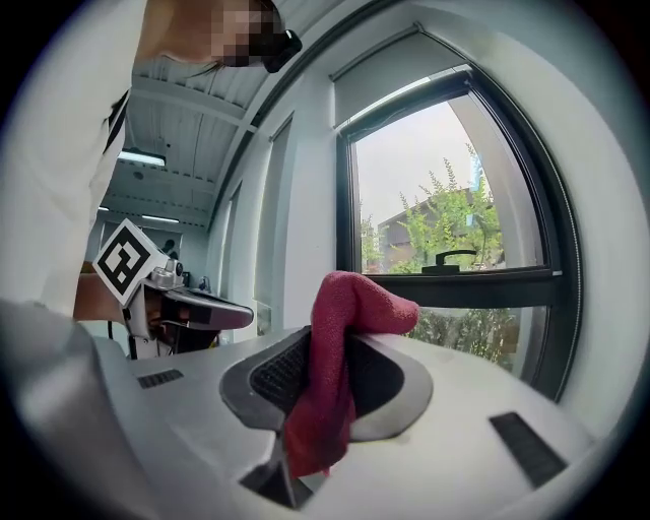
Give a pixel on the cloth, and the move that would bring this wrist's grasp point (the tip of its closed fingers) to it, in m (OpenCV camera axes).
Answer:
(340, 304), offset (0.015, -0.022, -0.010)

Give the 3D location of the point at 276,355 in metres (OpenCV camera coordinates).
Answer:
(-0.025, 0.048, 0.063)

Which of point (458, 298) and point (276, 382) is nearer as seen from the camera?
point (276, 382)

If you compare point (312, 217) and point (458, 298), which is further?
point (312, 217)

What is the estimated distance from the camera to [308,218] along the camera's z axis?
0.528 m

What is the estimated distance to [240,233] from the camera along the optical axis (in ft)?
3.848

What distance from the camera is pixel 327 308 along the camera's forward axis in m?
0.096

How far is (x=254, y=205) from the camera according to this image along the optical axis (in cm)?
126.5

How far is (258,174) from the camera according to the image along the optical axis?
50.76 inches

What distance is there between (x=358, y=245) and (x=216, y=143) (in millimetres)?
2554

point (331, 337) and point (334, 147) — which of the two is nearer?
point (331, 337)

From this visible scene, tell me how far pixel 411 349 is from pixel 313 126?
2.761 feet

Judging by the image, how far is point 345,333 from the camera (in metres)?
0.095

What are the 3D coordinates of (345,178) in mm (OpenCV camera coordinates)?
(78, -361, 666)

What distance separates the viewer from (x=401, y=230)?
60.3cm

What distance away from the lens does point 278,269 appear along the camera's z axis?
0.474m

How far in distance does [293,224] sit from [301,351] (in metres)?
0.437

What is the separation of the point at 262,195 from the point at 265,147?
21.68 inches
